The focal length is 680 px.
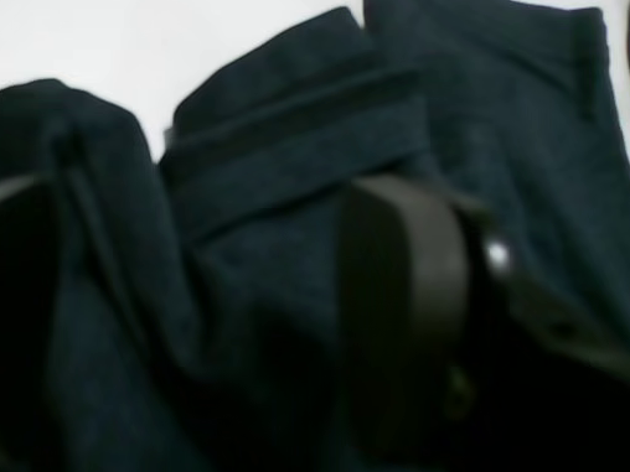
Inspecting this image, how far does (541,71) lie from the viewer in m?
0.244

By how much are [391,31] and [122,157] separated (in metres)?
0.108

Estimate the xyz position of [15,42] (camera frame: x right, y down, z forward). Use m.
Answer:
(-0.074, -0.048, 0.158)

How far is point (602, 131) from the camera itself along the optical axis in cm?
24.3

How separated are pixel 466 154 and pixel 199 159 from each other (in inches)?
3.31

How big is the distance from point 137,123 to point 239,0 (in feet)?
0.221

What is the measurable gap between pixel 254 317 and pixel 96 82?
7.3 cm

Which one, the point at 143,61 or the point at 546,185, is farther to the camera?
the point at 546,185

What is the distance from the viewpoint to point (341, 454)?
0.145 metres

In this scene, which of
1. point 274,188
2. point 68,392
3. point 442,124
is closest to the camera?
point 68,392

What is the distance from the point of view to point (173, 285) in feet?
0.460

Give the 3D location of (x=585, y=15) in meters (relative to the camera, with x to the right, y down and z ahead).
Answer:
(0.093, -0.077, 0.258)

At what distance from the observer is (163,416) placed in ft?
0.442

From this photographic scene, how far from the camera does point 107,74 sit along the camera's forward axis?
167 millimetres

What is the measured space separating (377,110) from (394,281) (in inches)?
3.65

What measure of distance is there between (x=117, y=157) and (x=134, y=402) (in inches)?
2.08

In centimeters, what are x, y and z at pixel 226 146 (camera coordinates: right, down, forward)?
(-2.2, -2.1, 16.2)

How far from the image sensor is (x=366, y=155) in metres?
0.174

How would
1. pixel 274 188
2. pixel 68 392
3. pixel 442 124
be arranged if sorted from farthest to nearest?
1. pixel 442 124
2. pixel 274 188
3. pixel 68 392

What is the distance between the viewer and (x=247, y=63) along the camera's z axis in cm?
17.4

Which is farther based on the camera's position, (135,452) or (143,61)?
(143,61)

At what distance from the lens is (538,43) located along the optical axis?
0.813 ft
